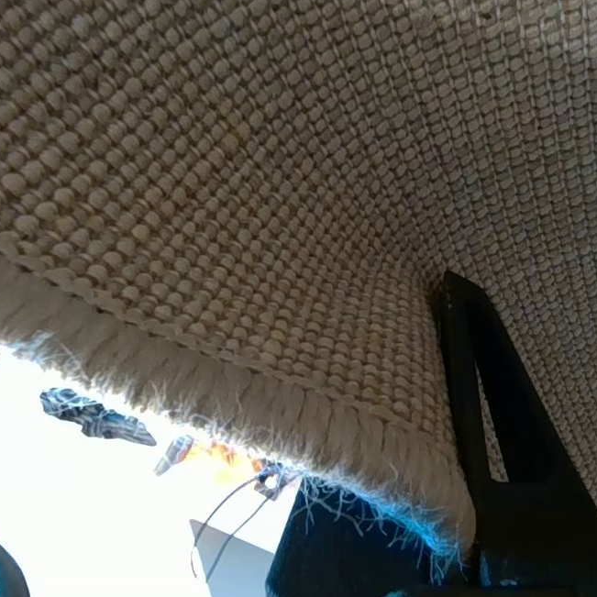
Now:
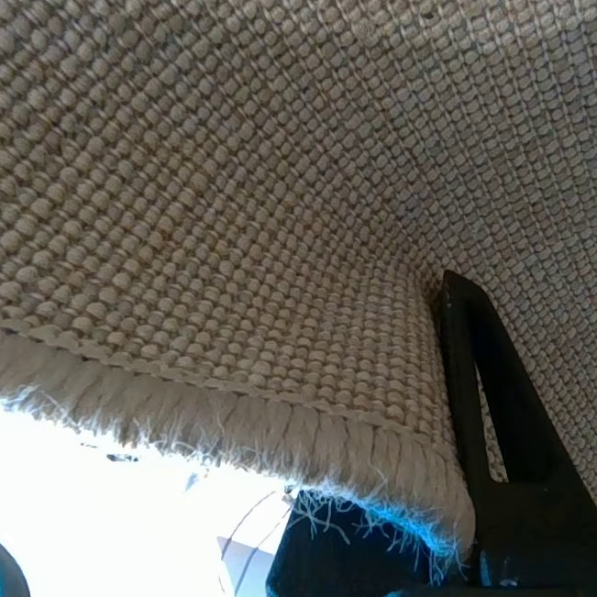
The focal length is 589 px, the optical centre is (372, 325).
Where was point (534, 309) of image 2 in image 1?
[526, 318]
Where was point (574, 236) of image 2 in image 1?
[574, 251]
